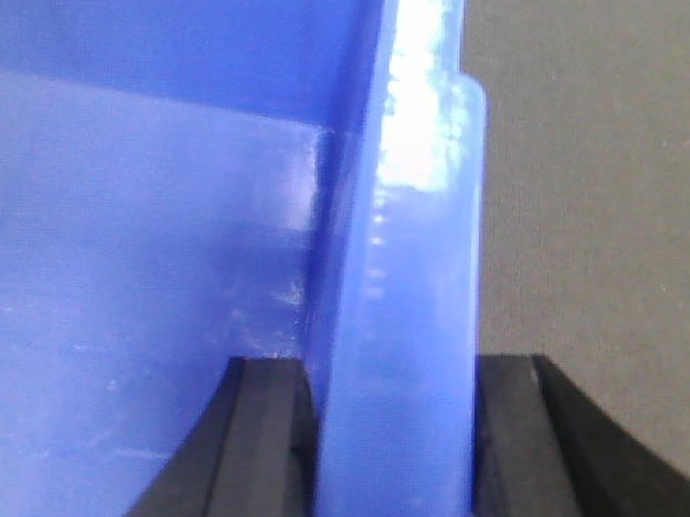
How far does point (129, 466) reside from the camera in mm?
268

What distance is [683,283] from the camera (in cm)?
44.0

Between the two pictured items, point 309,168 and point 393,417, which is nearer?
point 393,417

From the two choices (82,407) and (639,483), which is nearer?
(639,483)

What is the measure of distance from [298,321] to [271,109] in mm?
98

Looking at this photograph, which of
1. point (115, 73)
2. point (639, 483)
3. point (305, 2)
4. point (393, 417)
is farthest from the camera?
point (115, 73)

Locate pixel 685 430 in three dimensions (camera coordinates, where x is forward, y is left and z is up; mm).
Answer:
(394, -197, -100)

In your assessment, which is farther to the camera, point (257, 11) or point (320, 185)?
point (320, 185)

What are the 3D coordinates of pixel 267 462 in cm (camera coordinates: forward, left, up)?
(8.8, 1.0, -2.6)

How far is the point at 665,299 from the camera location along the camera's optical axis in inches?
17.07

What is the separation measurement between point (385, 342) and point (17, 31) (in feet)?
0.851

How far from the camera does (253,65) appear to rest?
0.289 meters

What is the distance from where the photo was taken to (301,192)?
0.313m

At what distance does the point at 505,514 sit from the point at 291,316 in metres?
0.223

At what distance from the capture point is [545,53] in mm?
524

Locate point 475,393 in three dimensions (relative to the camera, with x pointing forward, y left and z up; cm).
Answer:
(10.3, -2.0, -2.0)

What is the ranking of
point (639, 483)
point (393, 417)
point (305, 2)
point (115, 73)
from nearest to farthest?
point (639, 483), point (393, 417), point (305, 2), point (115, 73)

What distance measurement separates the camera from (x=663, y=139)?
0.494 metres

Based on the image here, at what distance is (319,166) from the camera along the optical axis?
31.8cm

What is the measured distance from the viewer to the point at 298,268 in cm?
30.7

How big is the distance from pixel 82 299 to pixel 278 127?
11.2 centimetres

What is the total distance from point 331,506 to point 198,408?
192mm

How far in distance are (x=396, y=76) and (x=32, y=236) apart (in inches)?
8.69
